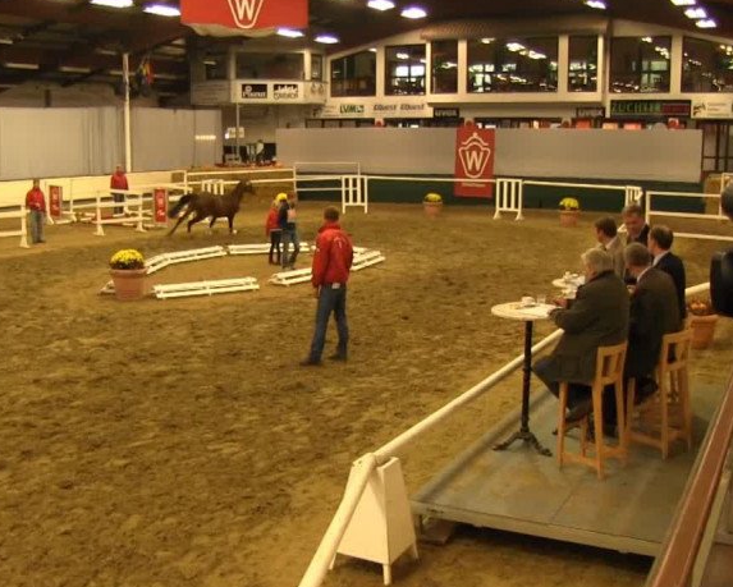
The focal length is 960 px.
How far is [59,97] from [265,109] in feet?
25.6

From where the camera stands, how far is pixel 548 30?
32.9 meters

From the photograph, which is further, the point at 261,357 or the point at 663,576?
the point at 261,357

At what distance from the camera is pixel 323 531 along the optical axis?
5.50 metres

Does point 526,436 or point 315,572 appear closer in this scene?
point 315,572

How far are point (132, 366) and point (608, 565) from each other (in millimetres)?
5687

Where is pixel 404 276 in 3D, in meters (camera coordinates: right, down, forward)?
(0.59, -0.26, 14.83)

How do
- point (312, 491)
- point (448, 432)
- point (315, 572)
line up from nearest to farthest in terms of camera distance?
point (315, 572)
point (312, 491)
point (448, 432)

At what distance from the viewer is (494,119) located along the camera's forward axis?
114 ft

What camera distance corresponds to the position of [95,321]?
11559 mm

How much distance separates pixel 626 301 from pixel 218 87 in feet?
103

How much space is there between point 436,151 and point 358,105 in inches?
394

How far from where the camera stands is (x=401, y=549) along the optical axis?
16.3 ft

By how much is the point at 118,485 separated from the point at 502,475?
8.12 ft

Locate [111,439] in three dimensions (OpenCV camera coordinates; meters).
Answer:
(-1.91, 1.09, 7.19)

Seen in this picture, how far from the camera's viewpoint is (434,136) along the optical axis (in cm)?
2751

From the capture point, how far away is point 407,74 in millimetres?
36148

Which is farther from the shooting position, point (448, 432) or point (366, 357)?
point (366, 357)

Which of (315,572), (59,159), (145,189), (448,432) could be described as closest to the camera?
(315,572)

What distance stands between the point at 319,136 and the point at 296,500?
946 inches

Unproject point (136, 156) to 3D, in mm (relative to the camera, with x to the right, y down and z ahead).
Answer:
(-7267, -4320, 30251)

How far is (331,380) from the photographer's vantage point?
8.92 m

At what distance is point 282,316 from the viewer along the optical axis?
1181 cm
